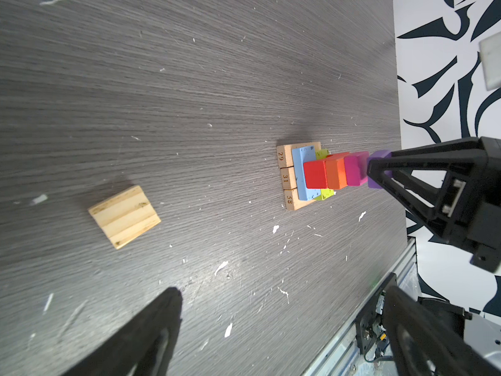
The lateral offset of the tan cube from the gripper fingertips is 103 mm left.
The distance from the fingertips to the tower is 157 mm.
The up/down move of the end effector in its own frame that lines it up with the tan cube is 4 mm up.
